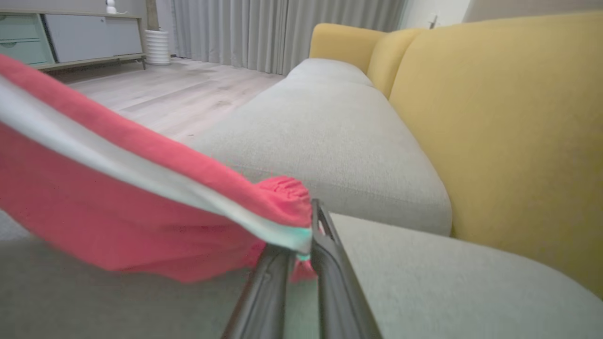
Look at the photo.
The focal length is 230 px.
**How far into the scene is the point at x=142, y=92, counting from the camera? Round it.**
1.8 metres

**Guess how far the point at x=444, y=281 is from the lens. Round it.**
0.2 metres

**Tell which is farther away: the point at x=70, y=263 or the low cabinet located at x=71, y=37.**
the low cabinet located at x=71, y=37

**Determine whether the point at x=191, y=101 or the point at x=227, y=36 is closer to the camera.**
the point at x=191, y=101

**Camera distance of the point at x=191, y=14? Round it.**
3.1 metres

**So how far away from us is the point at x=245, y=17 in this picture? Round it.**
3.0 metres

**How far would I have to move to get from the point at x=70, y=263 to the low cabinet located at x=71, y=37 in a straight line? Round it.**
2.5 metres

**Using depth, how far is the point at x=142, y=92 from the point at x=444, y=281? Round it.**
2.2 metres

